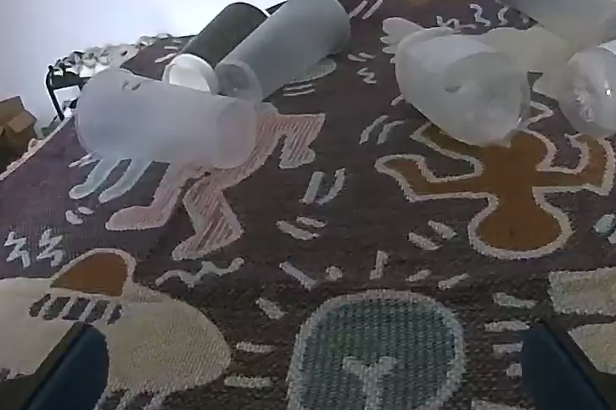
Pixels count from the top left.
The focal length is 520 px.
> Listing the frosted cup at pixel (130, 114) and the labelled bottle at pixel (615, 84) by position from left to right, someone accidentally reversed the order. Which ended up first, the labelled bottle at pixel (615, 84) or the frosted cup?
the labelled bottle
> If a plate must go to the left of both the labelled bottle at pixel (615, 84) and the frosted cup in the image, which one must it go beside, the frosted cup or the labelled bottle at pixel (615, 84)?
the frosted cup
